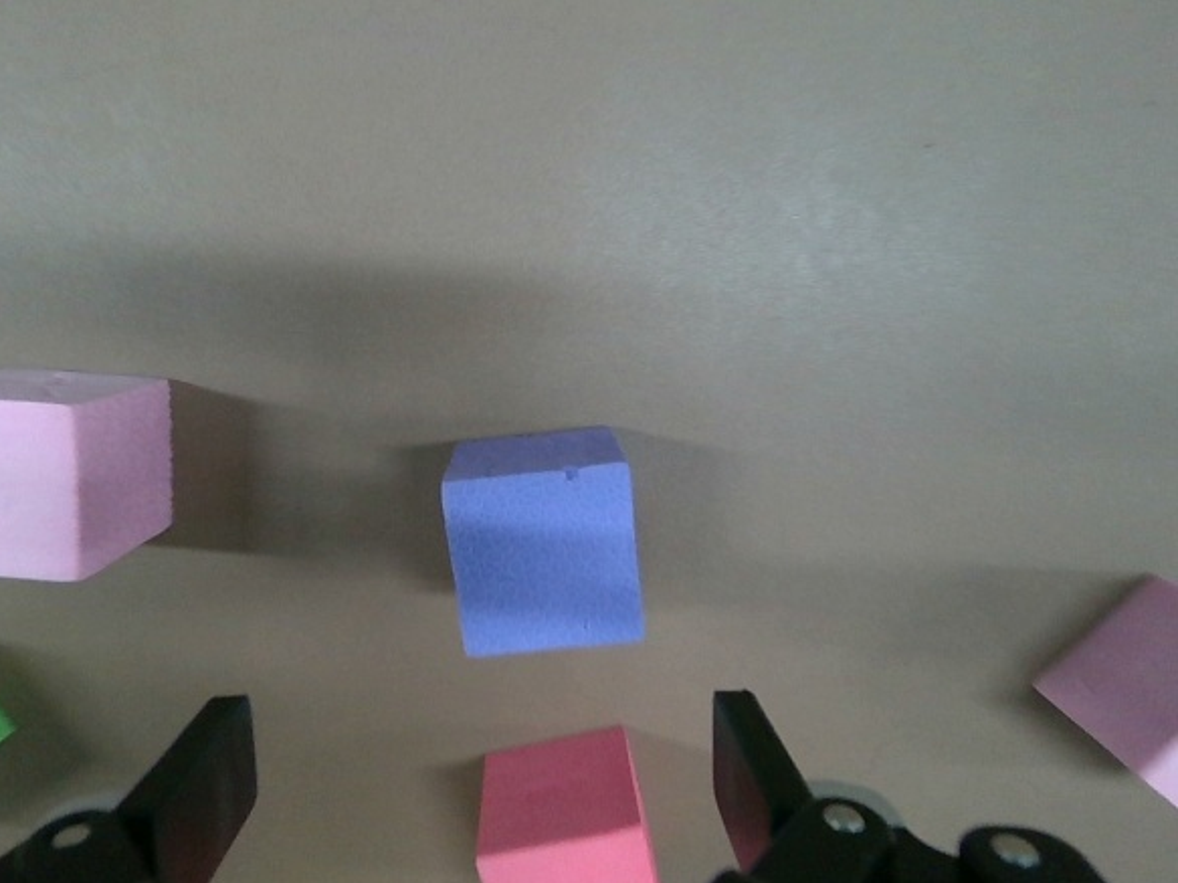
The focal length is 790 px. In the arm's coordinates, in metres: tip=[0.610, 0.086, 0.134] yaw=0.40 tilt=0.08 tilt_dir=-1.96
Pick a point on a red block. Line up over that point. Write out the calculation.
Red block: pixel (568, 823)
Where the gripper would land: (514, 567)
Error right in the image ~ 0.016 m
Error up in the image ~ -0.100 m
Image right, in the arm's axes = (cos(yaw), sin(yaw)) = (cos(0.40), sin(0.40)) = (0.921, 0.389)
Image up, in the arm's axes = (-sin(yaw), cos(yaw)) = (-0.389, 0.921)
Move = error right * image right + error up * image up = 0.016 * (0.921, 0.389) + (-0.100) * (-0.389, 0.921) = (0.054, -0.086) m
New position = tip + move = (0.610, 0.086) + (0.054, -0.086) = (0.664, 0.000) m
Length of the move = sqrt(0.054**2 + (-0.086)**2) = 0.102 m
Lined up to begin with (within 0.02 m)? 0.102 >= 0.02, so no
